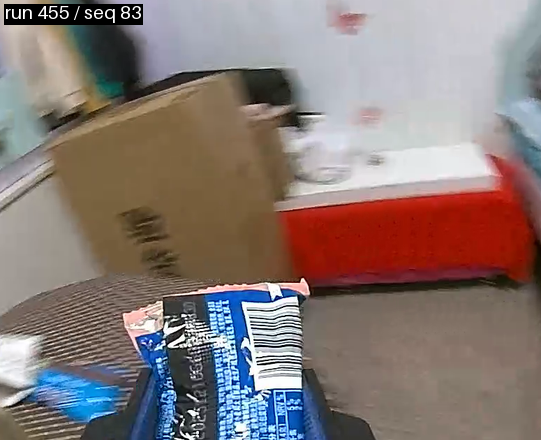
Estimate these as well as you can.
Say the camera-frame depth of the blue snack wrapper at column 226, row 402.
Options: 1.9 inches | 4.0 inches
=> 4.0 inches
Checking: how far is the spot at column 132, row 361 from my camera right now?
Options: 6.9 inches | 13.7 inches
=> 13.7 inches
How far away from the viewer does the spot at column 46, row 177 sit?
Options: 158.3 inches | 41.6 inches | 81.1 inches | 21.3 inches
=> 41.6 inches
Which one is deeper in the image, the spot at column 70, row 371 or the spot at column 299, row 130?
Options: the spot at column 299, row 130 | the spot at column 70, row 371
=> the spot at column 299, row 130
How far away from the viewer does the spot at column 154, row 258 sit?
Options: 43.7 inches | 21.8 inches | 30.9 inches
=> 43.7 inches
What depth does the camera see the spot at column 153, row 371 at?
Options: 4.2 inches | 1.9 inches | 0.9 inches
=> 4.2 inches
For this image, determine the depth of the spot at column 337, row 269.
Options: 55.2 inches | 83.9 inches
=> 55.2 inches
